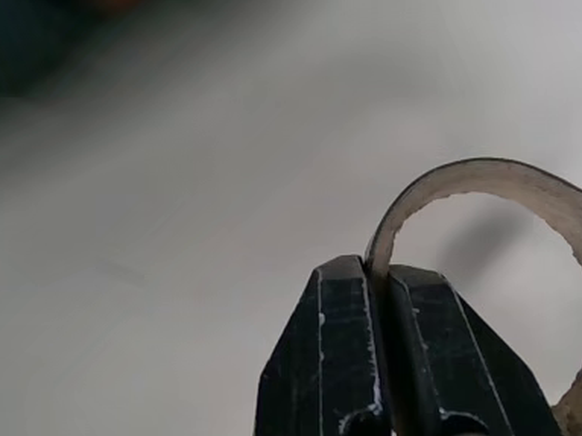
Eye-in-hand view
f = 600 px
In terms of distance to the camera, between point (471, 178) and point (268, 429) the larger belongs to point (471, 178).
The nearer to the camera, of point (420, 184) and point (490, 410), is point (490, 410).
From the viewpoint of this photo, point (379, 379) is 2.5 inches away.
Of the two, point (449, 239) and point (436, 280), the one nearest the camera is point (436, 280).
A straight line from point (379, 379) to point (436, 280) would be 1.0 inches long.
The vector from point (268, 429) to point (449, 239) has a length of 3.4 inches.
